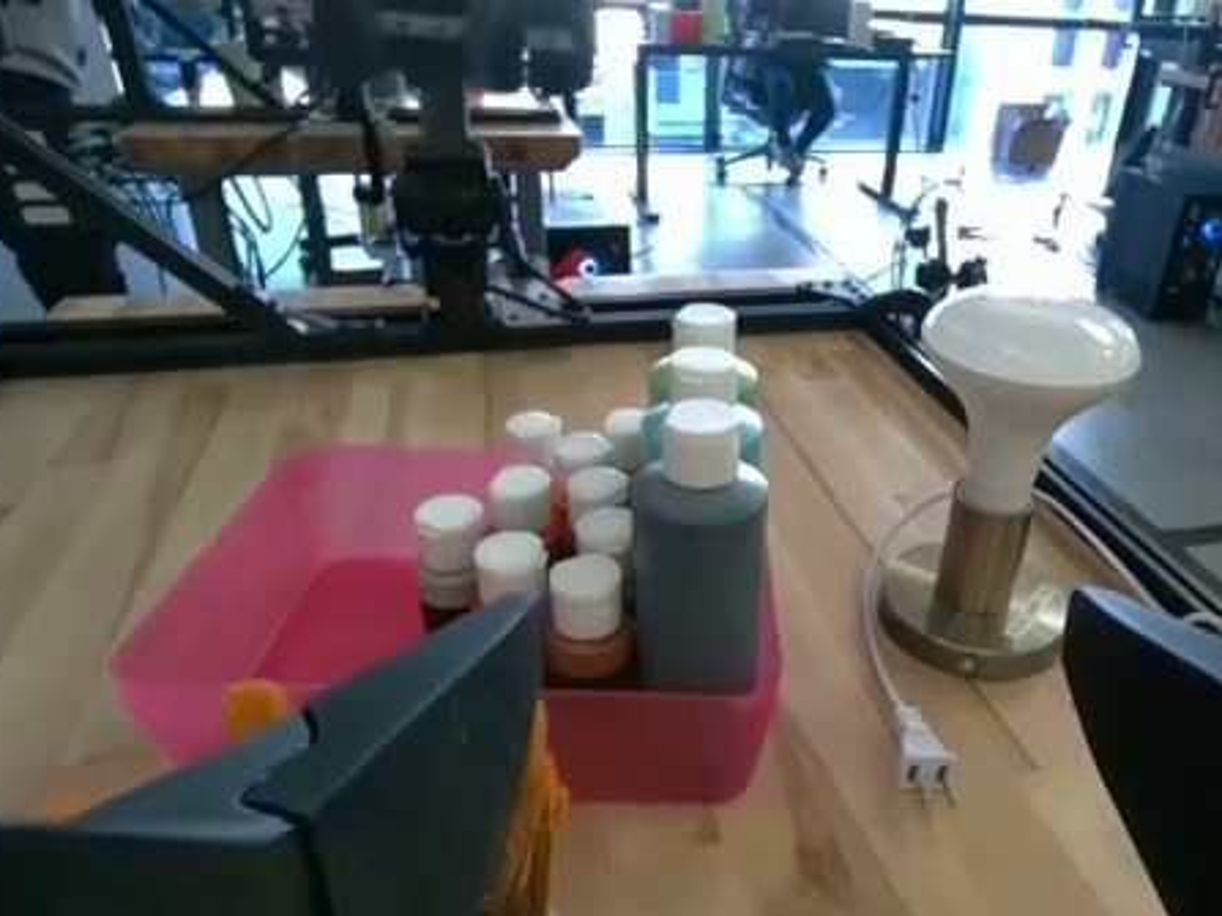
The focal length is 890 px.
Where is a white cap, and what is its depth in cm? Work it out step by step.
Position in the image: (701, 433)
Opposite edges: (701, 400), (701, 488)
Apparent span = 488 − 400 = 88 px
Physical span ≈ 3.1 cm
Depth = focal length × physical span ÷ apparent span = 890 × 3.1 ÷ 88 = 31.4 cm
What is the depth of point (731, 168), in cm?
473.4
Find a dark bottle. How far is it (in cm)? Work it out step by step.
Position in the image: (701, 493)
Opposite edges: (699, 400), (699, 690)
Apparent span = 690 − 400 = 290 px
Physical span ≈ 11.0 cm
Depth = focal length × physical span ÷ apparent span = 890 × 11.0 ÷ 290 = 33.8 cm
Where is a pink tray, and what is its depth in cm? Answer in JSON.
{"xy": [288, 611], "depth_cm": 45.5}
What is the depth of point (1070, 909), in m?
0.333
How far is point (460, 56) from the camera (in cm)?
50.0
